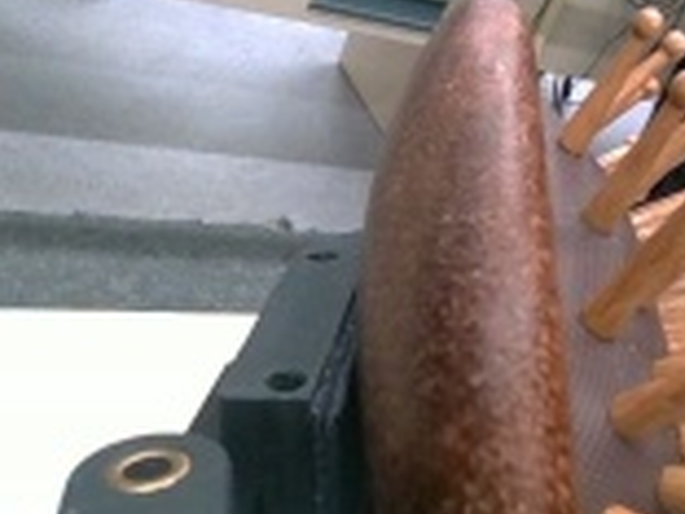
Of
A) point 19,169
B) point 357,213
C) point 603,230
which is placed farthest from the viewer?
point 357,213

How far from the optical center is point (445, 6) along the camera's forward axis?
4.803ft

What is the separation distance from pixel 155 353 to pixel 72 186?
1.163m

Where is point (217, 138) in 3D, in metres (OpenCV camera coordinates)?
(-0.209, -0.206, 1.711)

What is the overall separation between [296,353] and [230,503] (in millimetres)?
19

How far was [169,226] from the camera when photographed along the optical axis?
1475 mm

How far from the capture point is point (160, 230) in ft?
4.797

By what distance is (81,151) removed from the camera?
1.551 metres

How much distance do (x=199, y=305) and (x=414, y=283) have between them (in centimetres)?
129.6

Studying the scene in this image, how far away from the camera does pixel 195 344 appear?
381mm

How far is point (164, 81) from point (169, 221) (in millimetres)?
426

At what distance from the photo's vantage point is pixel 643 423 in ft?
0.295

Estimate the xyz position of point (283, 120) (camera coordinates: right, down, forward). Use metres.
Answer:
(-0.104, -0.255, 1.827)

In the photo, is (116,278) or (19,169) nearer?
(116,278)

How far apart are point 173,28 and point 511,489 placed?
200.1cm

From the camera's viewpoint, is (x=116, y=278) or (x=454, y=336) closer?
(x=454, y=336)

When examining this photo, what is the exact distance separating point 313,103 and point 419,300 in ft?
6.177

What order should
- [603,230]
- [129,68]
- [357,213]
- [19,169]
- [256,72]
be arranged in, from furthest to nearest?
[256,72] → [129,68] → [357,213] → [19,169] → [603,230]

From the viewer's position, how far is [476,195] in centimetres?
7.8

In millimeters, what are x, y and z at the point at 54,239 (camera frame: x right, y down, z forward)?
(-384, -24, 1378)

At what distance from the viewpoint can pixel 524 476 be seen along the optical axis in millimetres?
68

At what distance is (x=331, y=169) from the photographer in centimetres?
175.1

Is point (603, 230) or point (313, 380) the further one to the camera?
point (603, 230)
